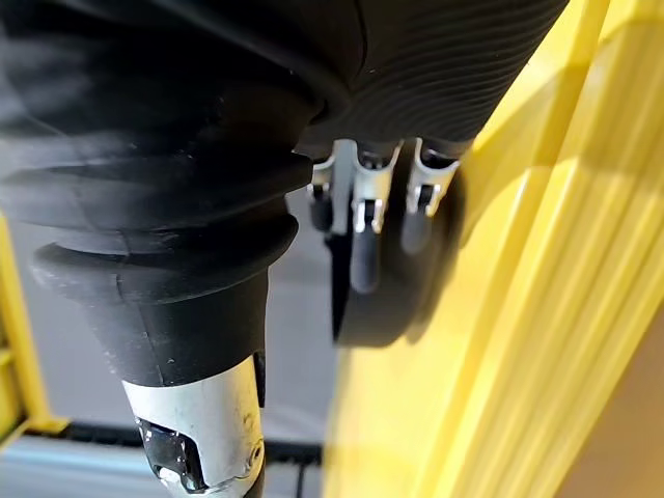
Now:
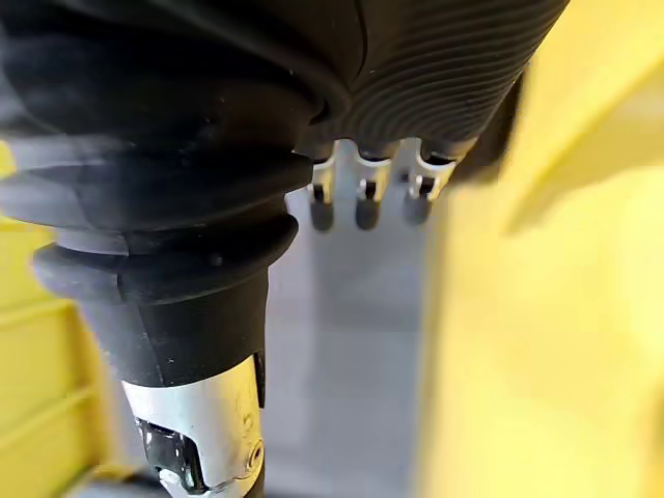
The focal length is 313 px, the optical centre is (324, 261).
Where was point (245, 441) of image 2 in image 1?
on the gripper
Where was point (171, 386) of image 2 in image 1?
on the gripper
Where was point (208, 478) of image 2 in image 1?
on the gripper
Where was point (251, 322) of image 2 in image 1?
on the gripper
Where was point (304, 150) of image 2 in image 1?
on the gripper
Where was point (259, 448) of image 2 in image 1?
on the gripper
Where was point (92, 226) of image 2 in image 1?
on the gripper
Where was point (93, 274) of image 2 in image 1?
on the gripper
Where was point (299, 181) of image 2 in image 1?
on the gripper
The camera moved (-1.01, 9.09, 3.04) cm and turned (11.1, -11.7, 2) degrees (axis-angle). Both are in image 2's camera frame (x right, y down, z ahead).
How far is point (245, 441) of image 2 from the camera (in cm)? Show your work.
In image 1: it moves with the camera, so can't triangulate
Depth ≈ 9.1 cm
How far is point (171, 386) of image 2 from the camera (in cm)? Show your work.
In image 1: it moves with the camera, so can't triangulate
Depth ≈ 7.3 cm
